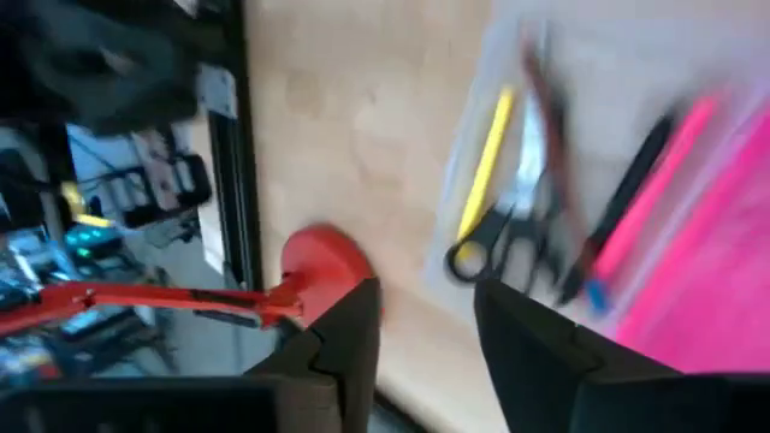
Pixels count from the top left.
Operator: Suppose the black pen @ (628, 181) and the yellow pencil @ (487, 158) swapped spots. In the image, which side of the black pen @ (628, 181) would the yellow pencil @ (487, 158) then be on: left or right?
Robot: Right
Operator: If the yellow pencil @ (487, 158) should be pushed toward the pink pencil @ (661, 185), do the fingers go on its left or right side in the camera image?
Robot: Left
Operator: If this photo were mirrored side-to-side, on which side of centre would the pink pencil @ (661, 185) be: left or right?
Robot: Left
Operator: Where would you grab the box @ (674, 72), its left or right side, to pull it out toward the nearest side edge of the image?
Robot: Right
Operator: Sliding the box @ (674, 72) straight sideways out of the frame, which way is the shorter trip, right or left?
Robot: Right
